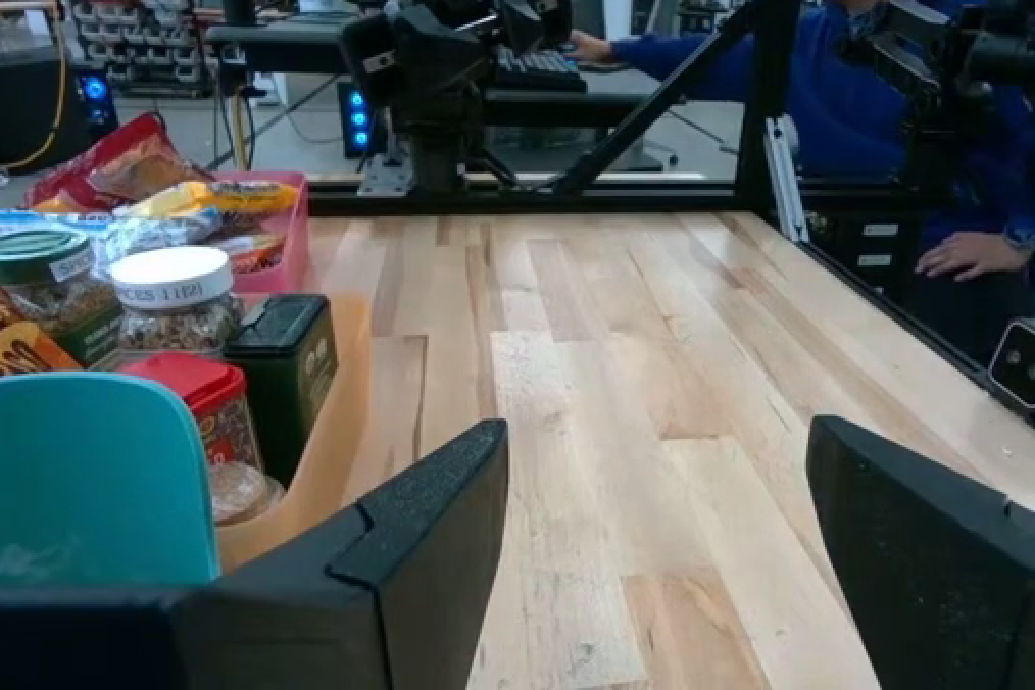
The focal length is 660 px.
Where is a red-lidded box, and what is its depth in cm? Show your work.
Location: (209, 382)
Edges: (165, 354), (258, 454)
Span in the image = √((258 - 165)² + (454 - 354)²) = 137 px
True span ≈ 5.4 cm
Distance = focal length × true span / span in the image = 660 × 5.4 / 137 = 26.0 cm
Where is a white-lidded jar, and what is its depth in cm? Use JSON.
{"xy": [172, 282], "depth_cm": 27.3}
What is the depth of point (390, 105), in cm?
51.1
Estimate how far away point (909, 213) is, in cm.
82.1
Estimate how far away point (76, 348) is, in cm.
30.6
